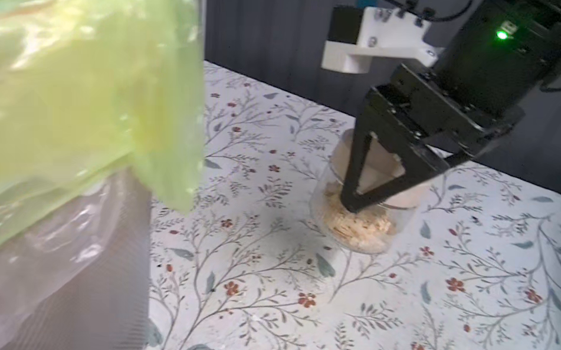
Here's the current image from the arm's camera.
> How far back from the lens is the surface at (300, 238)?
Close to 46.4 cm.
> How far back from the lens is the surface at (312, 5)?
Close to 71.6 cm.
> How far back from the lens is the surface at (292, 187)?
Close to 53.6 cm.
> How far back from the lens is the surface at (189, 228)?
Close to 44.3 cm.
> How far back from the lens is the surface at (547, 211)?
Close to 59.1 cm.
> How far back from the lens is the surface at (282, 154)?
Close to 59.0 cm.
